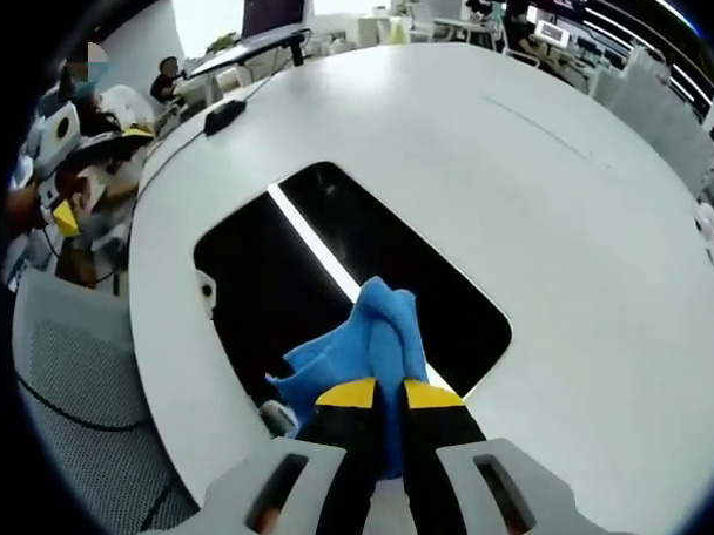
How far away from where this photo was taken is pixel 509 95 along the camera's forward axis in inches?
12.28

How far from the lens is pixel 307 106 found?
320 millimetres

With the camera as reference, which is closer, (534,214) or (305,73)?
(534,214)

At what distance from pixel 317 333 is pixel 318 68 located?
0.61 m

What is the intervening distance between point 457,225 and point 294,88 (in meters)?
0.43

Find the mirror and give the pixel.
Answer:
[341, 276]

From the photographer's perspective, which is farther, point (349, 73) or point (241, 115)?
point (349, 73)

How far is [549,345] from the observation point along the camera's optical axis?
0.403ft

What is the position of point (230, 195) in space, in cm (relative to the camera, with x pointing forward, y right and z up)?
(23.1, -13.5, 7.6)

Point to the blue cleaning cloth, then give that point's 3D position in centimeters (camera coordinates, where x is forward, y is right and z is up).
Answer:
[362,340], at (12.1, 0.2, -3.7)

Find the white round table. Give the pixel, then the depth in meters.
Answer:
[552, 217], 0.171 meters

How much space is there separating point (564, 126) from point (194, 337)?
57.4cm

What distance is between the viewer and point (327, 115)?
291 mm

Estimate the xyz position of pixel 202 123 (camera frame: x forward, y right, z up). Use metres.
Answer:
(0.386, -0.336, 0.302)

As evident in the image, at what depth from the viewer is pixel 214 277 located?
177 millimetres

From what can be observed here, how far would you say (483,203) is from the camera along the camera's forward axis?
185 millimetres

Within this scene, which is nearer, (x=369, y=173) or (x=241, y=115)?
(x=369, y=173)

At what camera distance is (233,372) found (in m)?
0.14

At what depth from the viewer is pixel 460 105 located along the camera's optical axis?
0.28 m

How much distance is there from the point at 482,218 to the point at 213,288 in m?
0.22
